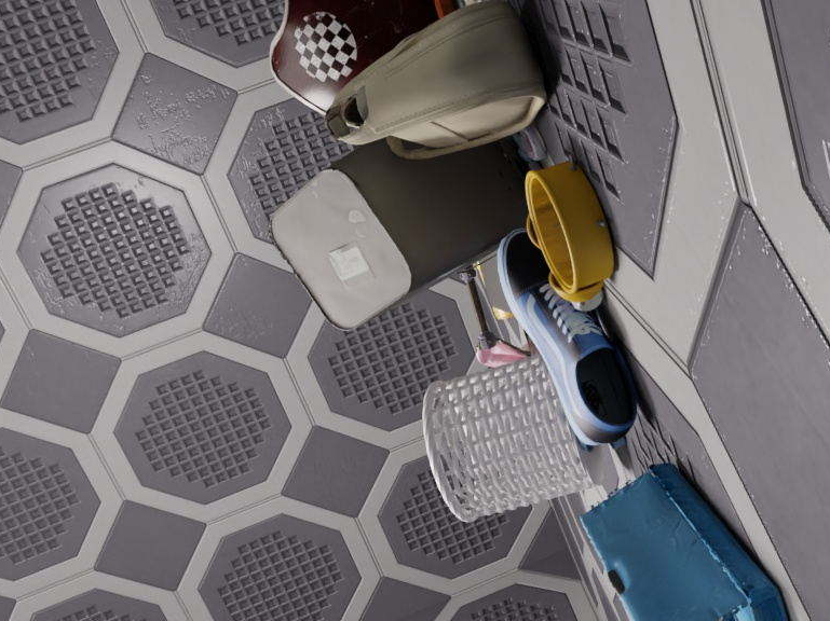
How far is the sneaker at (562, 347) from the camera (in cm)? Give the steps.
Opposite edges: (512, 231), (619, 439)
Real span parallel to the image plane ≈ 23.6 cm
Span in pixels = √((619 - 512)² + (439 - 231)²) = 234 px
Focal length ≈ 990 px
Distance from the camera = focal length · real span / span in pixels = 990 · 23.6 / 234 = 99.8 cm
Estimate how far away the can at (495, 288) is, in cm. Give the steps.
Opposite edges: (484, 260), (502, 319)
Real span parallel to the image plane ≈ 10.1 cm
Span in pixels = √((502 - 484)² + (319 - 260)²) = 62 px
Distance from the camera = focal length · real span / span in pixels = 990 · 10.1 / 62 = 161.3 cm
